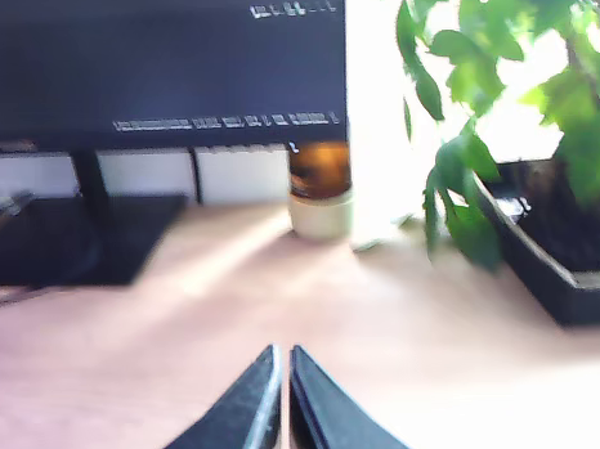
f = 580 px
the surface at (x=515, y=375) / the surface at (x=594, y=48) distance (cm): 23
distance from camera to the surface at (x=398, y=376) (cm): 36
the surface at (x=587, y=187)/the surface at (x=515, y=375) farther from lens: surface at (x=587, y=187)
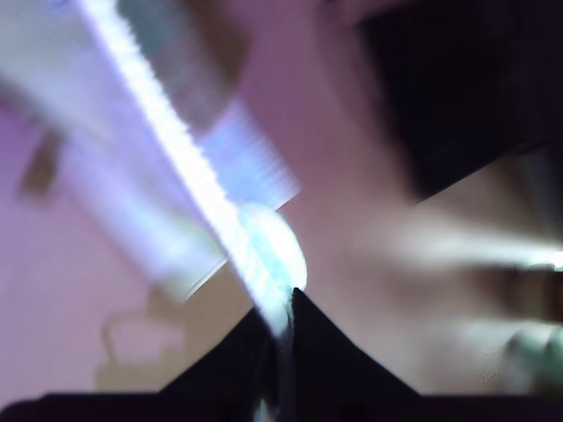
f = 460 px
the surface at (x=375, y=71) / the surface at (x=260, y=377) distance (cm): 39
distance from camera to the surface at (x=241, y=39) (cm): 37
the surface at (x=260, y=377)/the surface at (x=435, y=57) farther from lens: surface at (x=435, y=57)
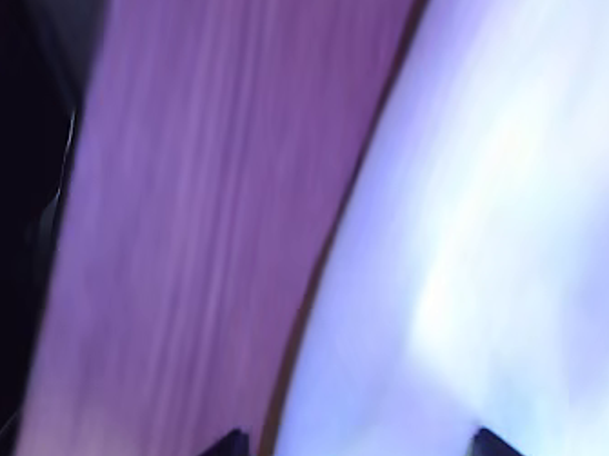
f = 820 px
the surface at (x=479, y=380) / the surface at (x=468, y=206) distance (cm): 3
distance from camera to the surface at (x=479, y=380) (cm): 16
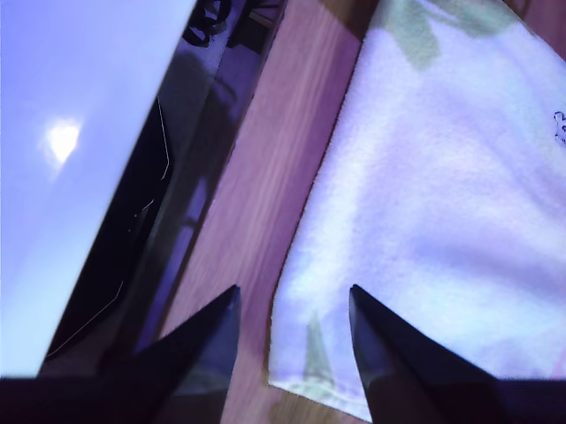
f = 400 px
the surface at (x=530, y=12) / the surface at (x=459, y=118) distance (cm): 12
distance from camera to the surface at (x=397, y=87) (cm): 20
